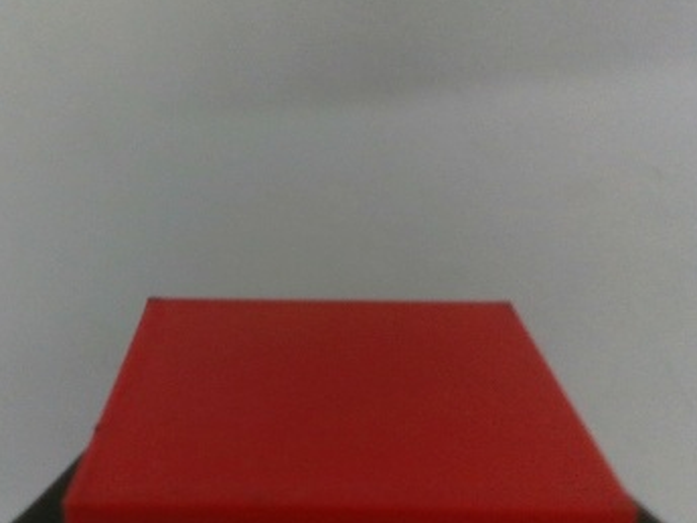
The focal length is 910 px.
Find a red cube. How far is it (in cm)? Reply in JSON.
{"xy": [347, 471], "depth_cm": 9.3}
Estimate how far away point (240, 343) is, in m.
0.12
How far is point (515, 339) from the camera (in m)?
0.12
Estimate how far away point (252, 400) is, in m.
0.11
